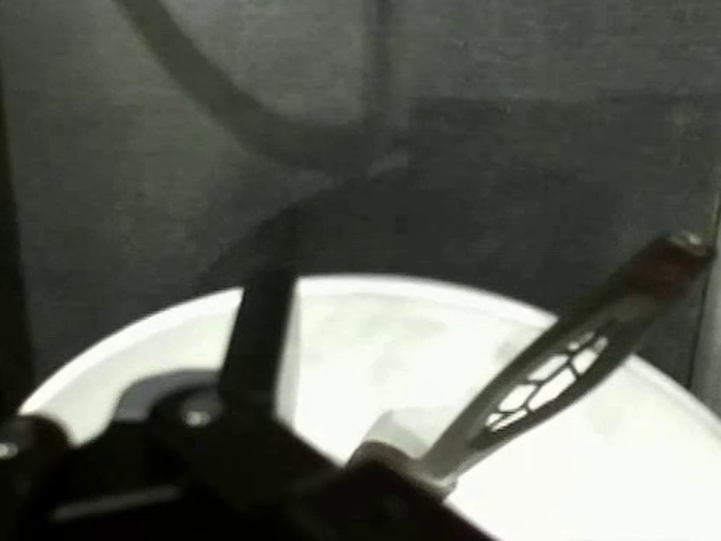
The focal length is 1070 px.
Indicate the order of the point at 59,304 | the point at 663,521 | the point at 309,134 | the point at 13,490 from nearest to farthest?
the point at 13,490, the point at 663,521, the point at 309,134, the point at 59,304

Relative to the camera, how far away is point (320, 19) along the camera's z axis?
0.794 ft

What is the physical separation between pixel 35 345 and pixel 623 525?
15.6 cm

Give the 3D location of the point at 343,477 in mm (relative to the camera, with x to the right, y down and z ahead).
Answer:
(-1, 18, 97)

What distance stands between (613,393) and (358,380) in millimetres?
60

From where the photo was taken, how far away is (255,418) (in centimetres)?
11.6

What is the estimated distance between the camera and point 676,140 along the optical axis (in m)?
0.24

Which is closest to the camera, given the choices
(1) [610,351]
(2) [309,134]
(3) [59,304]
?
(1) [610,351]

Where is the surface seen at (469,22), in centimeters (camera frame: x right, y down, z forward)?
(2.5, -5.6, 23.8)

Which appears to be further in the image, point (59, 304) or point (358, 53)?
point (59, 304)

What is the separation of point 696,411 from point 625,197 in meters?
0.07

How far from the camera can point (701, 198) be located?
0.25 m

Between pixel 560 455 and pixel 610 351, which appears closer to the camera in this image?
pixel 610 351

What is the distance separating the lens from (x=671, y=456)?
209 millimetres

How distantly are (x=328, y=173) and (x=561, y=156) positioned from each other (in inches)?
2.19

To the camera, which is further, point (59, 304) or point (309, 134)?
point (59, 304)

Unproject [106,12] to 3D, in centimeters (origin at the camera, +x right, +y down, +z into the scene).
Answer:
(-5.8, -6.0, 24.7)

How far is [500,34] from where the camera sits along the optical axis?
239mm

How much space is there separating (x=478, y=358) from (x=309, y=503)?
11.9cm

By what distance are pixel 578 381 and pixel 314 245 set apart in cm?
9.8

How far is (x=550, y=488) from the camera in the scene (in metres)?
0.25

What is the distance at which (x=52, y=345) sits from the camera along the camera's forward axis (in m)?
0.29

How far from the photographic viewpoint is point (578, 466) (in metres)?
0.23
